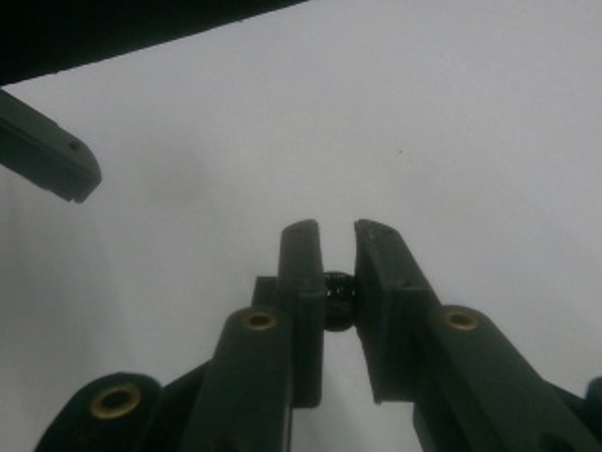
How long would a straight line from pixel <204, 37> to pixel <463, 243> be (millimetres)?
211 millimetres
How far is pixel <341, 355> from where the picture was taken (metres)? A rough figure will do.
0.14 metres
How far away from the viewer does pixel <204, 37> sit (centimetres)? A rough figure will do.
27 centimetres
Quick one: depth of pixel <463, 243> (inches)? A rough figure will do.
7 inches
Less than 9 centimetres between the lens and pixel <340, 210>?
no
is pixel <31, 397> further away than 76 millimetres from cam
yes
